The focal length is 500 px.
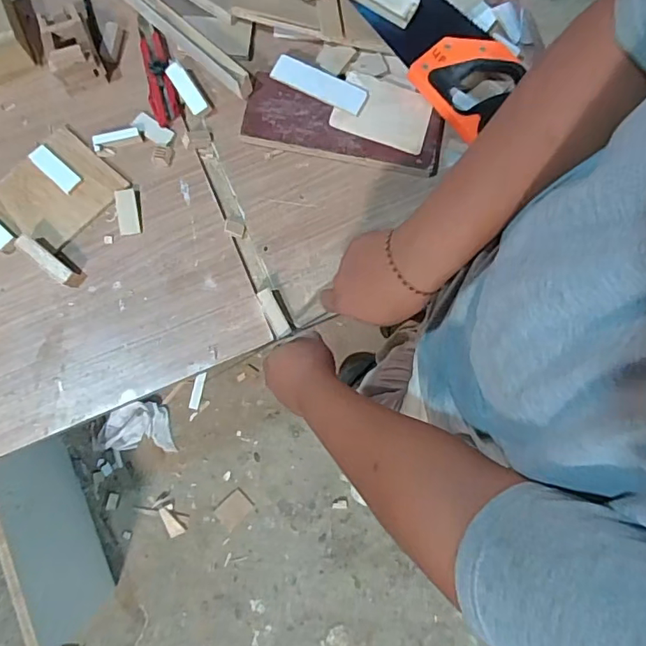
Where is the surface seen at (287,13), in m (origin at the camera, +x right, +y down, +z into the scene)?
(-0.045, -0.389, 0.608)

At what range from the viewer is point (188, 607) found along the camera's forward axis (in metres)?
1.24

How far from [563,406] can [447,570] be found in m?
0.12

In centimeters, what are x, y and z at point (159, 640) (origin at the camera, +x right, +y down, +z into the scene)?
(-38.6, 74.4, 121.7)

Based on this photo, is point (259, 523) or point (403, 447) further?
point (259, 523)

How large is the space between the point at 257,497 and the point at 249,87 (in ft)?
3.23

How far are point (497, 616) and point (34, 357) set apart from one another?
526mm

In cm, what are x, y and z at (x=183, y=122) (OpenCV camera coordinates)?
(-17.9, -25.8, 62.5)

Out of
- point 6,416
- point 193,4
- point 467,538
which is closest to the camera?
point 467,538

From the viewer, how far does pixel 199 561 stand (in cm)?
124.7

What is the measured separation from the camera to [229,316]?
0.58 m

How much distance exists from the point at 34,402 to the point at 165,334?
16.2cm

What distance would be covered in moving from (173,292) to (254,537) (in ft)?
2.84

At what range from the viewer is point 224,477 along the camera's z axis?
1.28 m

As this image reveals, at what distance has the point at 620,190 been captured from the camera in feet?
0.84

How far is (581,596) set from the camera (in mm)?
237

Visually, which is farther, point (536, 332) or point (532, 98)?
point (532, 98)

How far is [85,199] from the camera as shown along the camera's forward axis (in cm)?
59.5

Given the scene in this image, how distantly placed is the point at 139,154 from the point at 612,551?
1.998 feet

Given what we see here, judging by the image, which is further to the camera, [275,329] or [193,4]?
[193,4]

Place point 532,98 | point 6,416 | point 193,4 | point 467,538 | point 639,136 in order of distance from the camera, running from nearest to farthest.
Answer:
point 639,136, point 467,538, point 532,98, point 6,416, point 193,4

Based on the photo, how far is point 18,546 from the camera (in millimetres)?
1138

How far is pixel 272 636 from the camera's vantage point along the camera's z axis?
123.2cm
